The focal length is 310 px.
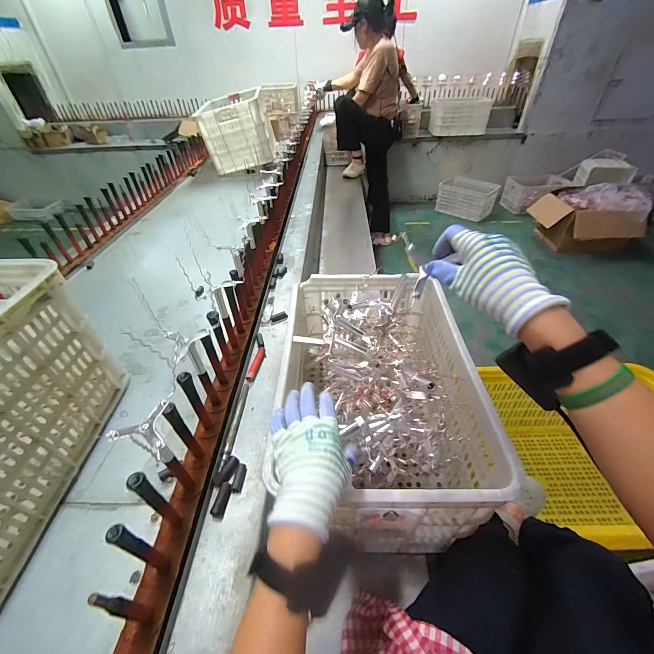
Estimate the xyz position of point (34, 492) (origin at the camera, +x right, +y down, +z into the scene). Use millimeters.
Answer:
(-450, 254, 478)

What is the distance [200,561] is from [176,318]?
0.589 metres

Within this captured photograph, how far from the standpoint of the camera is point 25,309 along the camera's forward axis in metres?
0.470

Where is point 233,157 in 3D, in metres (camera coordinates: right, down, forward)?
(-0.571, -1.032, 1.898)

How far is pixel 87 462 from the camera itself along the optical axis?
0.559 metres

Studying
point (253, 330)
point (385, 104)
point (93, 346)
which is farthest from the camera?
point (385, 104)

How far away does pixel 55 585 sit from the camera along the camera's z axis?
44.1 centimetres

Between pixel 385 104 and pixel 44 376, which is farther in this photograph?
pixel 385 104

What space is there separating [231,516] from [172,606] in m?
0.118

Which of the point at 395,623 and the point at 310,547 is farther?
the point at 395,623

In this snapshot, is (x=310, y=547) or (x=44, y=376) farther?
(x=44, y=376)

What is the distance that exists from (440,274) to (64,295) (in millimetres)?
616

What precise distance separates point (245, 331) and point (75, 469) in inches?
16.01

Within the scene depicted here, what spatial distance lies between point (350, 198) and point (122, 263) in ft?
5.081

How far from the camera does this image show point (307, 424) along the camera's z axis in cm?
37.5

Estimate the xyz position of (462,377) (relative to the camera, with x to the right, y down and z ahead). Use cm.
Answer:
(25.1, 9.4, 57.4)

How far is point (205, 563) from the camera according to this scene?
44.2 cm

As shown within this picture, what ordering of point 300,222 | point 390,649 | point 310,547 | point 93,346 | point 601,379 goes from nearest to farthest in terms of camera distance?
point 601,379
point 310,547
point 390,649
point 93,346
point 300,222

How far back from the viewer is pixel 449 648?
39.3 cm

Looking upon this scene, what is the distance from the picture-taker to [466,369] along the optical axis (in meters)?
0.564

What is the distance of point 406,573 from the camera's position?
0.571m

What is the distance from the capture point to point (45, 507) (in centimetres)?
49.5

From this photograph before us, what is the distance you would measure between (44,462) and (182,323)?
0.421m
